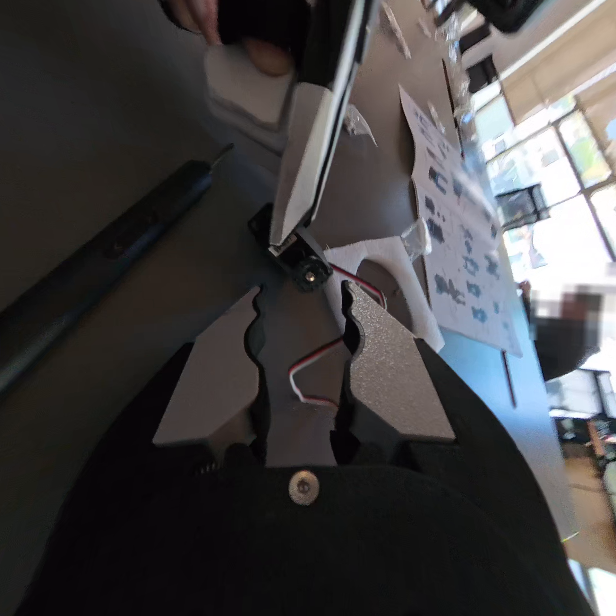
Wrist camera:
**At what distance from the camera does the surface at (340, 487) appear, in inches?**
roughly 2 inches

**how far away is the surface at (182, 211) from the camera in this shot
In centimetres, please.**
roughly 13 centimetres

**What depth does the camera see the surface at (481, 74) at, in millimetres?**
roughly 2751 millimetres

